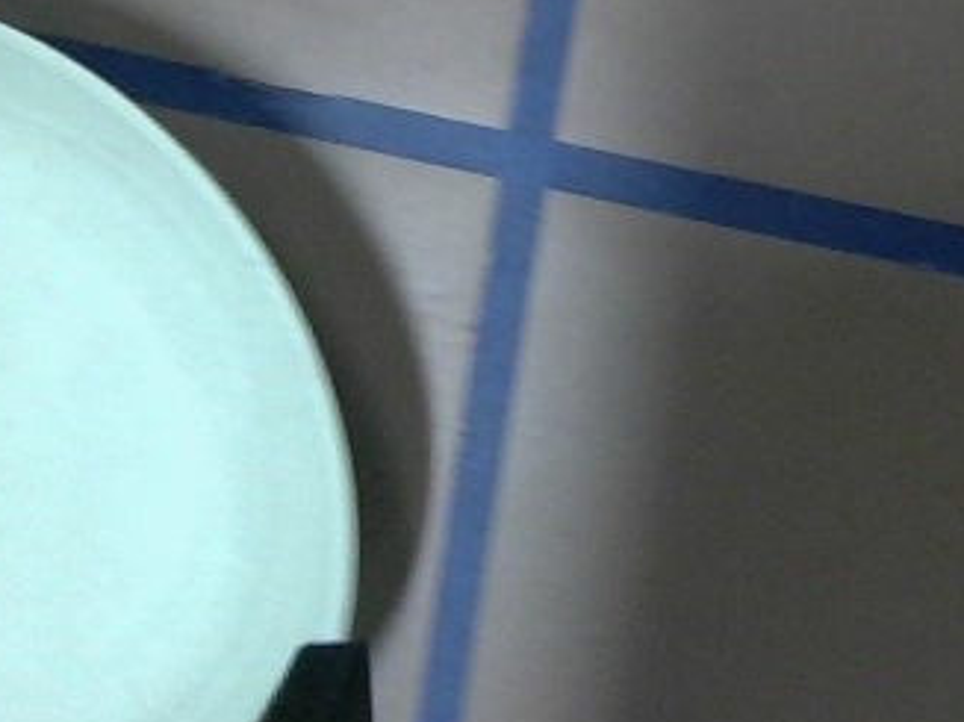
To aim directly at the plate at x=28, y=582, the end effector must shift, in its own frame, down.
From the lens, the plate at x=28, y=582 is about 29.9 cm away.
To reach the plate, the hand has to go left.
